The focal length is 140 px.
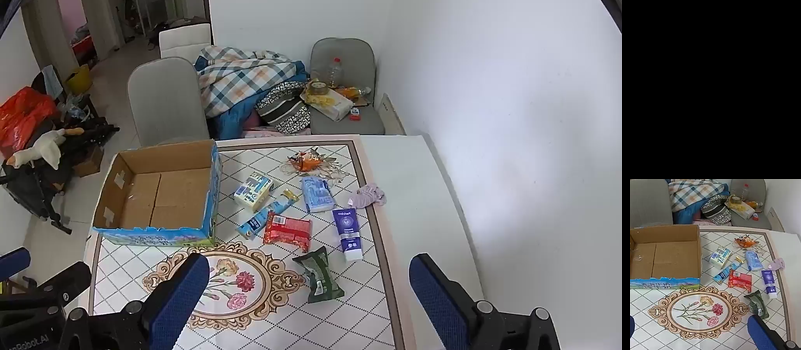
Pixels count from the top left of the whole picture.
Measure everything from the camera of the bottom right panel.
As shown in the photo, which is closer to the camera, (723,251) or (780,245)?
(723,251)

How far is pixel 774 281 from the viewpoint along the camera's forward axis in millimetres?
604

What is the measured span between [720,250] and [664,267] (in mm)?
248

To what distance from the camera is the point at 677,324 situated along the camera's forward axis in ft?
1.475

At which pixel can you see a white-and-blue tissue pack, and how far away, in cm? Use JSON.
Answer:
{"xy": [720, 256], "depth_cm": 56.6}

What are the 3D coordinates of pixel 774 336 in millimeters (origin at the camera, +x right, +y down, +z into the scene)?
(45, 49, 82)

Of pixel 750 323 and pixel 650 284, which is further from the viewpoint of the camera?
pixel 650 284

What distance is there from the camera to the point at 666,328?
1.427 feet

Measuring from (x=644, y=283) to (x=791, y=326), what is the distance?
64.1 cm

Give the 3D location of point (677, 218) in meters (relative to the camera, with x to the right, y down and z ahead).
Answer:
(-0.310, -0.396, 1.093)

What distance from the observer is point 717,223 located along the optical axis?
1.215 meters

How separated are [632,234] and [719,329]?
548mm

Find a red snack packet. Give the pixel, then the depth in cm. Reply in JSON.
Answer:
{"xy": [740, 281], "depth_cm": 54.8}

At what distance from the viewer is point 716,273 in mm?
576

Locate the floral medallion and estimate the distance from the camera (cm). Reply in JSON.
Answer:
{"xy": [698, 312], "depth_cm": 48.5}

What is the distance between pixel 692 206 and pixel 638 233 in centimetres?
62.2

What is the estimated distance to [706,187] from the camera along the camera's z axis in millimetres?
1011

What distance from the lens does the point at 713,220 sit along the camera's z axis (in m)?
1.201

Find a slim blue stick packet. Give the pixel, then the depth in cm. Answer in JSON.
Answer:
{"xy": [722, 276], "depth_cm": 55.1}

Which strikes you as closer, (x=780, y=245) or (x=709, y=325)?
(x=709, y=325)

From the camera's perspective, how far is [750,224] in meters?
1.176
